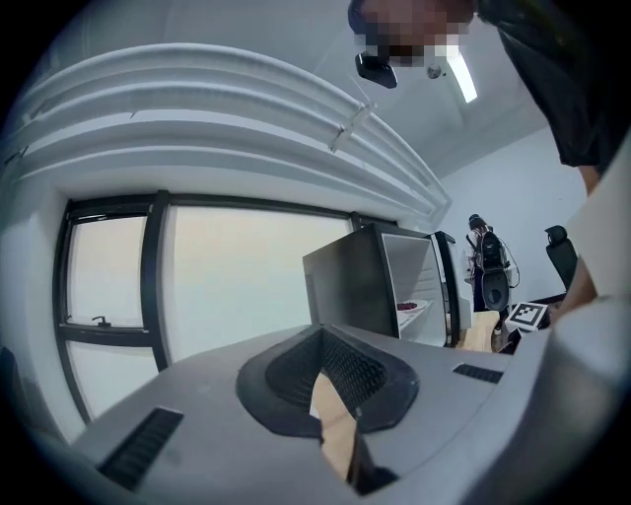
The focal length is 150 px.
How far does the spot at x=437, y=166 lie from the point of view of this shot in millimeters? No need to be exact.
around 2294 mm
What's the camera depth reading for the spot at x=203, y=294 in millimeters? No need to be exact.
around 761 mm
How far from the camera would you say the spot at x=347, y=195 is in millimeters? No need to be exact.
around 1220 mm
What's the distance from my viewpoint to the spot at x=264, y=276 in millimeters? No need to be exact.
around 981 mm
